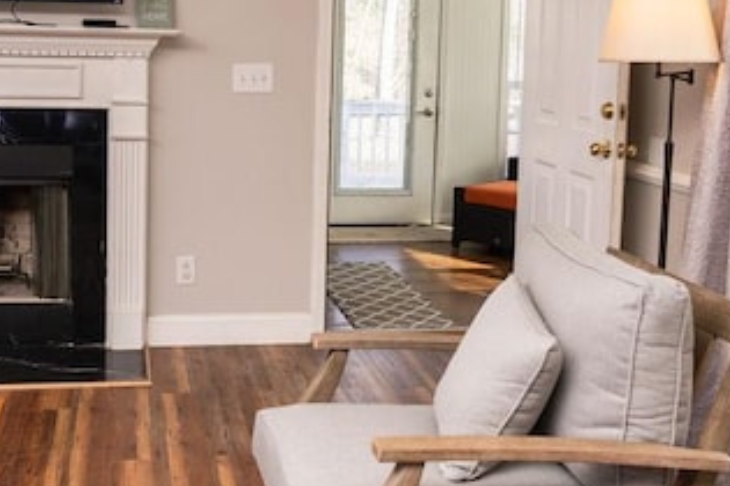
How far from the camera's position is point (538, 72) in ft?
14.3

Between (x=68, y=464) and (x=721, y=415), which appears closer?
(x=721, y=415)

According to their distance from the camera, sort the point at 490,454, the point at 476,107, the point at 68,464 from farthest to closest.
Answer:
the point at 476,107 > the point at 68,464 > the point at 490,454

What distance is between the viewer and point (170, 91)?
4198 mm

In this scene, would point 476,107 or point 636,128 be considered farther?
point 476,107

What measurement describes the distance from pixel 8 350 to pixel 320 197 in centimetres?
146

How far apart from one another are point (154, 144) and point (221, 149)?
0.95ft

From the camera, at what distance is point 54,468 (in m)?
3.11

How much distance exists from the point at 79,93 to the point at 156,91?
326 mm

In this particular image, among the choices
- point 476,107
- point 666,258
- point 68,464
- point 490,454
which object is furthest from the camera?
point 476,107

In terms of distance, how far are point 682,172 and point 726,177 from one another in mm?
523

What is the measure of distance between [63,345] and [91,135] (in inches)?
34.9

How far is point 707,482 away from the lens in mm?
2024

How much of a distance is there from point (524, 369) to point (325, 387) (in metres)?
0.70

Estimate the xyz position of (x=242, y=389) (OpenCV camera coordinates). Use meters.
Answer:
(-0.47, 0.55, 3.89)

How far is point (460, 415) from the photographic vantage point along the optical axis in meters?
2.10

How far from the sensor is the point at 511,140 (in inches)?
290

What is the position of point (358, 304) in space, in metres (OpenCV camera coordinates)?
(-0.04, 0.30, 5.19)

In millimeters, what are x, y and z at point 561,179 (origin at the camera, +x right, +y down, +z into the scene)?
(779, -259, 4114)

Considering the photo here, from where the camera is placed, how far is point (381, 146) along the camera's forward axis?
736 cm

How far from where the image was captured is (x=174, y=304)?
4.38 m

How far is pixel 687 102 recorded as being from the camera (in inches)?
143

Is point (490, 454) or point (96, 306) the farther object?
point (96, 306)
